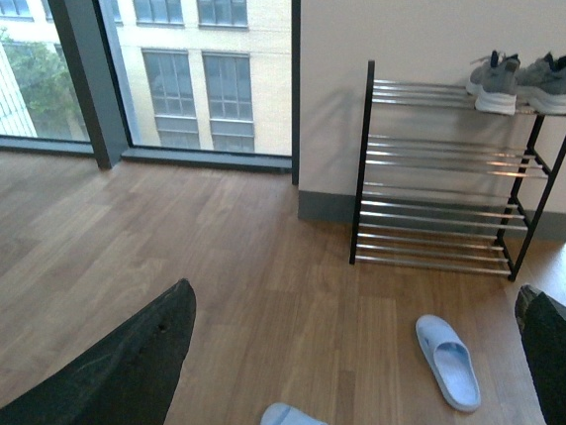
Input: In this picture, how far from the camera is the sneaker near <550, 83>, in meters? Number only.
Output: 0.792
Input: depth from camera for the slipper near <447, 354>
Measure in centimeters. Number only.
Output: 88.5
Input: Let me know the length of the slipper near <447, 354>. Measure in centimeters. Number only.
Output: 22.1
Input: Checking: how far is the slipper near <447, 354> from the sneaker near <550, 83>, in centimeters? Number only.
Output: 61.4
